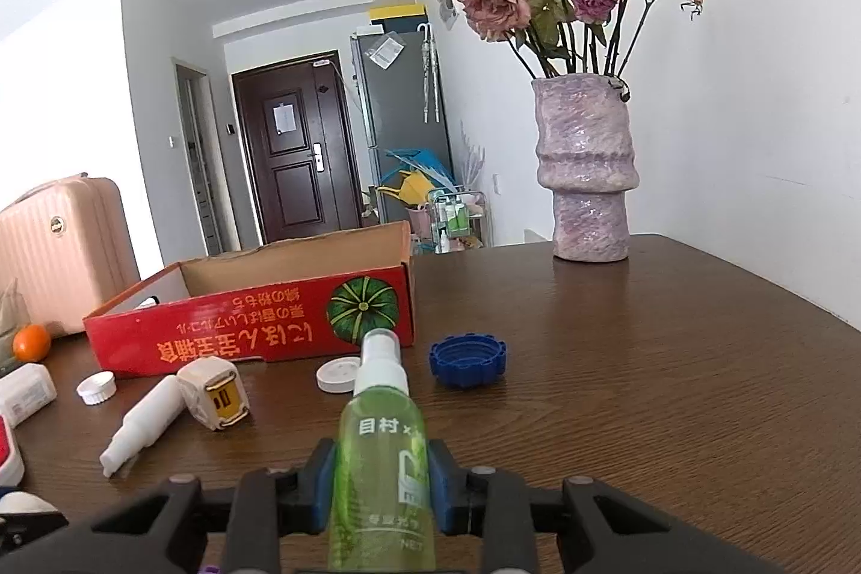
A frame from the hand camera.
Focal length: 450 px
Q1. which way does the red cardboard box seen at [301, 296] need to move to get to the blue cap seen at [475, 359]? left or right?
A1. Right.

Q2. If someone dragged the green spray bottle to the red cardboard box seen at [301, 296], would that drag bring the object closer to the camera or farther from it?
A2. Farther.

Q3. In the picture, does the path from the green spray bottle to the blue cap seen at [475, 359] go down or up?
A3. Up.

